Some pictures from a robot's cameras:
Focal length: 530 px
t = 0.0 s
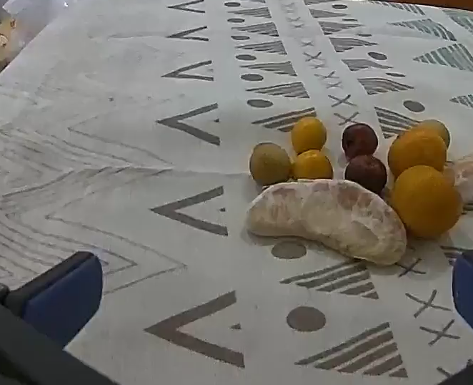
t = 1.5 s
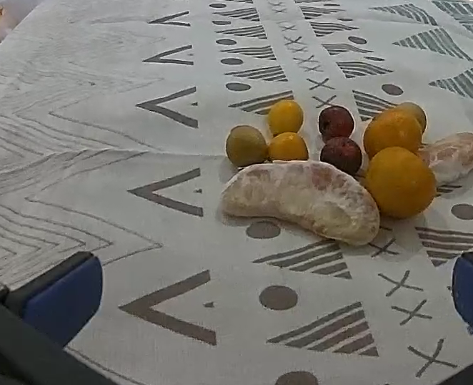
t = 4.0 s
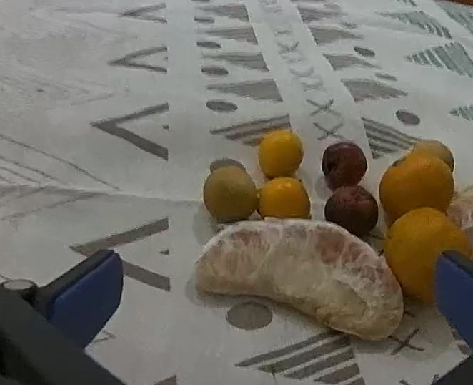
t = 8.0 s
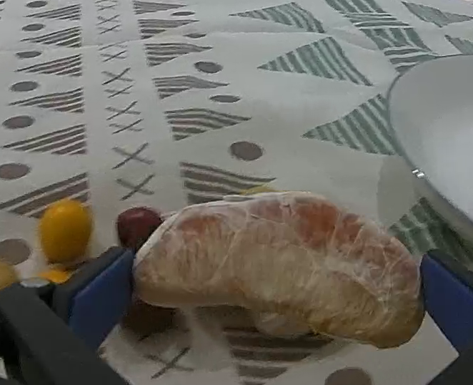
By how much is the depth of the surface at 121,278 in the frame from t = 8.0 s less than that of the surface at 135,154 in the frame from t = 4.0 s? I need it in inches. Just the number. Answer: 5.3
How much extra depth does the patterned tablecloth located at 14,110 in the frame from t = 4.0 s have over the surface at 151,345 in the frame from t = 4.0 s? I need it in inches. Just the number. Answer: 3.7
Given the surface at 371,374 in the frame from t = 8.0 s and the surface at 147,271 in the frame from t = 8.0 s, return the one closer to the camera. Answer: surface at 147,271 in the frame from t = 8.0 s
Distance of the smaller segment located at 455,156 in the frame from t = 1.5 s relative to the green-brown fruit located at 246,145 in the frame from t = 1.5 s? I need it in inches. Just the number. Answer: 5.2
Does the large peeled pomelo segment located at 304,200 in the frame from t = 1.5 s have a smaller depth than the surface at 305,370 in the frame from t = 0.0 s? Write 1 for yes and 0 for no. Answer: 0
